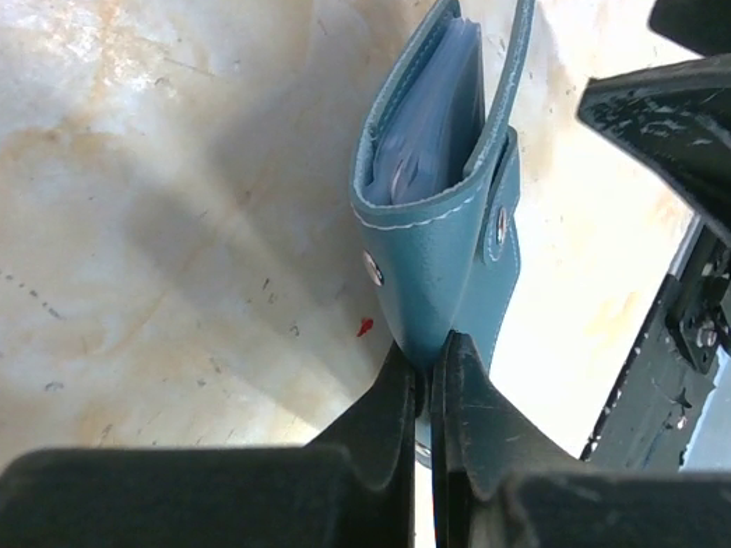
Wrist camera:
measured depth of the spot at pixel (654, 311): 30.7 cm
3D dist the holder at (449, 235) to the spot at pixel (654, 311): 24.5 cm
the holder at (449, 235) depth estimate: 10.8 cm
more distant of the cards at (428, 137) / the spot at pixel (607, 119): the spot at pixel (607, 119)
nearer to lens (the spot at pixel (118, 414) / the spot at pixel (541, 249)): the spot at pixel (118, 414)
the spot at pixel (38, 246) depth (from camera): 11.9 cm
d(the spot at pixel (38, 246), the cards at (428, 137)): 7.6 cm
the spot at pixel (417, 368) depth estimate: 12.5 cm
